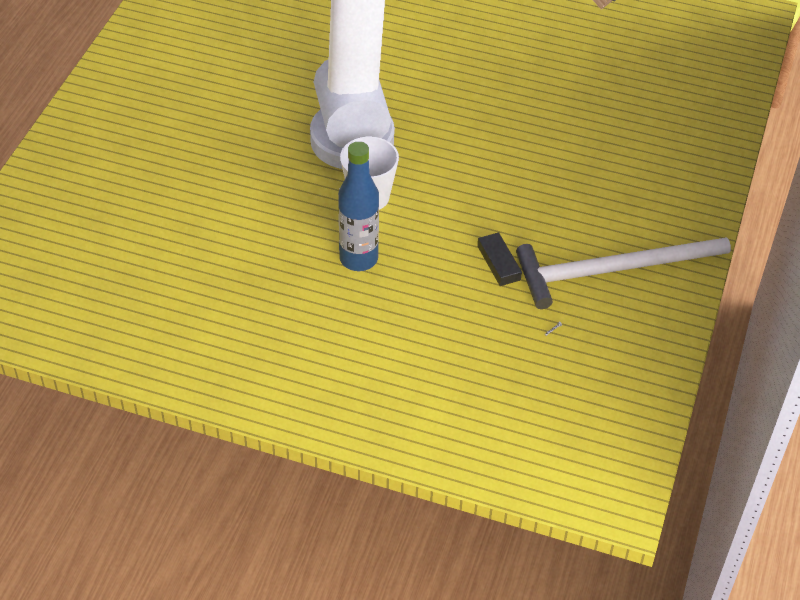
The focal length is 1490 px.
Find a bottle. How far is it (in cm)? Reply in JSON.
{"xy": [358, 212], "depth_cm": 217.3}
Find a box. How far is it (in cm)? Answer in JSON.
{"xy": [499, 259], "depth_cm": 226.6}
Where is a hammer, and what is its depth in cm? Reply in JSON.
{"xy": [607, 264], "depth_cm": 226.2}
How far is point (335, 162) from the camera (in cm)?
240.2
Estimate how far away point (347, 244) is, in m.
2.234
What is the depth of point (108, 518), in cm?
295.2
